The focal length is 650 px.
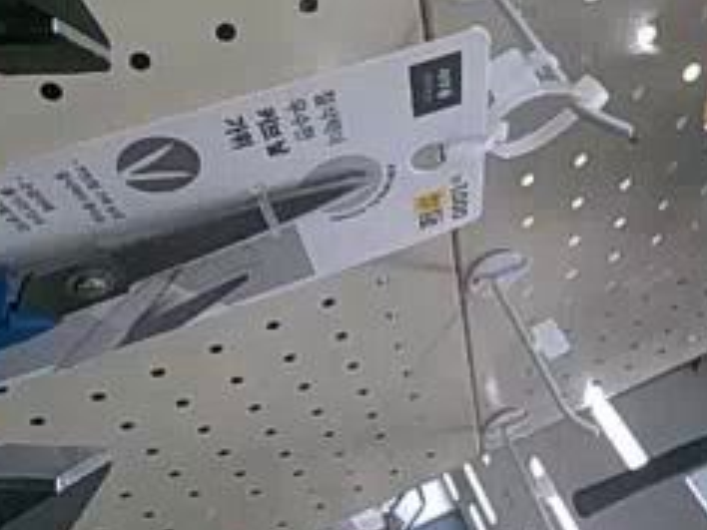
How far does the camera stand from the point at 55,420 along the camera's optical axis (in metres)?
0.31

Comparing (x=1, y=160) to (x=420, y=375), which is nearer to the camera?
(x=1, y=160)

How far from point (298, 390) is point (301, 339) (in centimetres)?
4.3

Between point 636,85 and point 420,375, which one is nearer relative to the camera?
point 636,85

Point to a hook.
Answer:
(510, 4)

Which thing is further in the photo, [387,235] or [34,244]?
[387,235]

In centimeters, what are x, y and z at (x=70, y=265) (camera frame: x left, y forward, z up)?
(6.5, 15.5, 0.0)

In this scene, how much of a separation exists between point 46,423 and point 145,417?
0.04 metres

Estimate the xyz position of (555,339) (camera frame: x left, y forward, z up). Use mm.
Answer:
(-101, 316, -37)

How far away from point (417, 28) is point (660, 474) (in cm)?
36.2

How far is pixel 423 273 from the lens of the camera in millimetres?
330

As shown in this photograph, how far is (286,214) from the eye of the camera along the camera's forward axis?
0.527 feet

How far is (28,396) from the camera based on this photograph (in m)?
0.30

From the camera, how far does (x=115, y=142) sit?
13.3 centimetres

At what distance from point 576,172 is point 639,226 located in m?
0.08

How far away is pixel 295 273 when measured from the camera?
0.19 metres

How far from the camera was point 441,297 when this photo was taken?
34.9 centimetres

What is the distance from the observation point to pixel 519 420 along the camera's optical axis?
0.47 m
